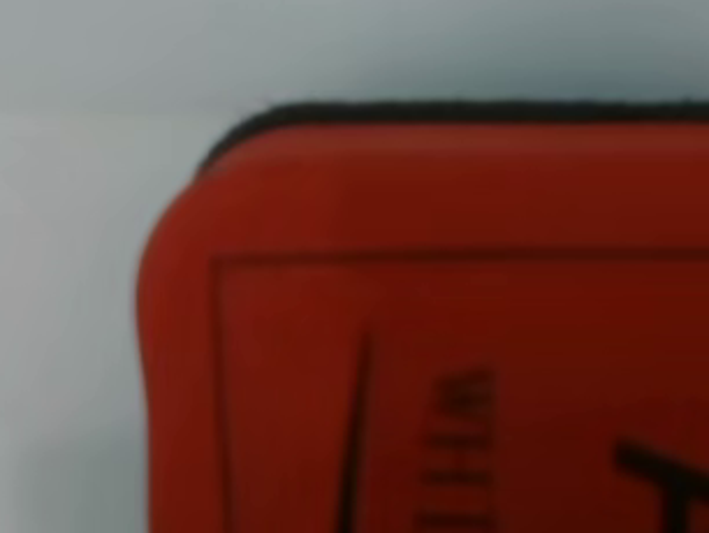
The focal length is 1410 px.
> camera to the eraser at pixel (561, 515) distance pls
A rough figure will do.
~9 cm
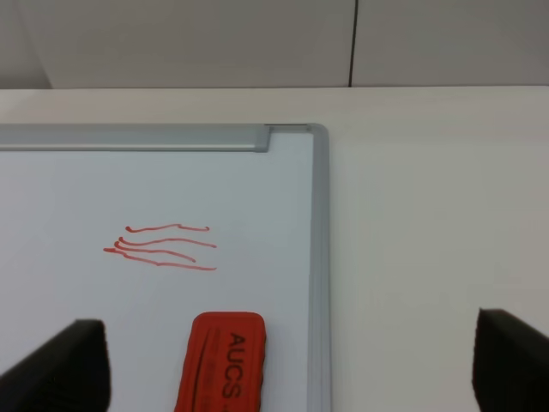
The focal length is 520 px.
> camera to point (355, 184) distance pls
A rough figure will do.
~56 cm
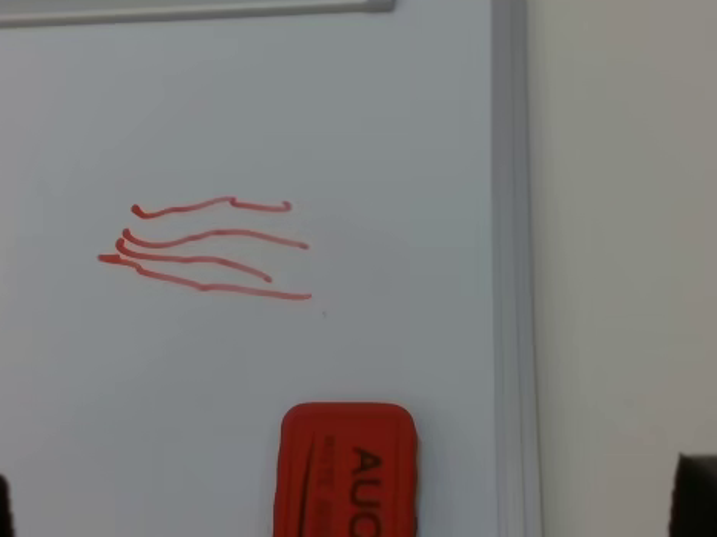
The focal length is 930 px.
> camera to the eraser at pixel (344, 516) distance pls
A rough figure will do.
~38 cm
